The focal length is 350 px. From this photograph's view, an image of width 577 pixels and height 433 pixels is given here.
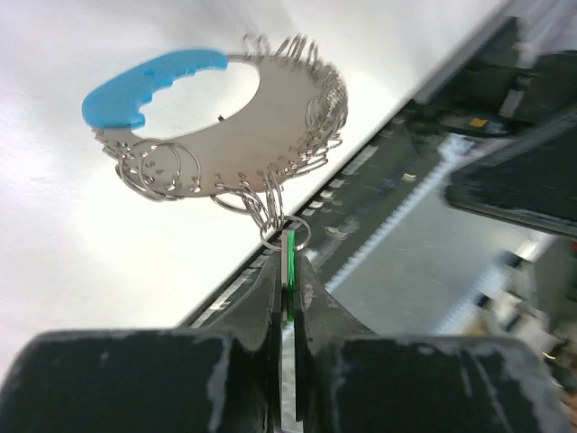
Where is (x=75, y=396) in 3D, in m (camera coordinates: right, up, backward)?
(-0.019, -0.016, -0.030)

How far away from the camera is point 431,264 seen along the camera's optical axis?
0.587 meters

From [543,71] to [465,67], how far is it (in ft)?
0.309

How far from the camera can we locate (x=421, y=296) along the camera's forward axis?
61.5 centimetres

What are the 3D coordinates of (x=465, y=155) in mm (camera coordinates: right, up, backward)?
(249, 88, -508)

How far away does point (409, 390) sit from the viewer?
30 mm

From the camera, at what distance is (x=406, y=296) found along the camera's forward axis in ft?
1.921

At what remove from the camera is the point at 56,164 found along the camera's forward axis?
0.254m

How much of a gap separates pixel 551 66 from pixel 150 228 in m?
0.410

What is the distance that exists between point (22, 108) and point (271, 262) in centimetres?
21.7

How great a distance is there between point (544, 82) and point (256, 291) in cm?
38.3

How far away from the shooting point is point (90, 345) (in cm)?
3.3

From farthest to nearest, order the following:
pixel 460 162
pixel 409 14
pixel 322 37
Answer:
pixel 460 162
pixel 409 14
pixel 322 37

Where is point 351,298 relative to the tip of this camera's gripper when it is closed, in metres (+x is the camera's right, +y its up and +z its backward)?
(0.085, -0.100, -0.359)

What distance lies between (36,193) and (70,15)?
12.5cm

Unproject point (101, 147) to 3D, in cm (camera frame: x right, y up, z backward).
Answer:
(-14.6, 5.2, -26.5)

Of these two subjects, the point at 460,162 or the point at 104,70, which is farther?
the point at 460,162

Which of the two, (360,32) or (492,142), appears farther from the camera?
(492,142)

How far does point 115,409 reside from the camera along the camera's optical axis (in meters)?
0.029

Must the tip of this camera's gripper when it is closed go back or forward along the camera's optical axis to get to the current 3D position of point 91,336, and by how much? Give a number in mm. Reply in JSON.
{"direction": "back", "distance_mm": 115}

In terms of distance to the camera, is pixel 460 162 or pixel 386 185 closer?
pixel 386 185

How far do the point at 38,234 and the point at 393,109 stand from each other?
36.5 cm

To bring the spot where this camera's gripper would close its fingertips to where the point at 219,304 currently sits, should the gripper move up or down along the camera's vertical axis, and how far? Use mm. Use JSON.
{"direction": "down", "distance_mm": 78}

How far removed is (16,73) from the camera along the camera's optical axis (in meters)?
0.222

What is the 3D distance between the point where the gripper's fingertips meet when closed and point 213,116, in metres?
0.193

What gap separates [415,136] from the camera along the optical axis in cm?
43.3

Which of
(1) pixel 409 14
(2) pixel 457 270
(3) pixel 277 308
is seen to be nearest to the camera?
(3) pixel 277 308
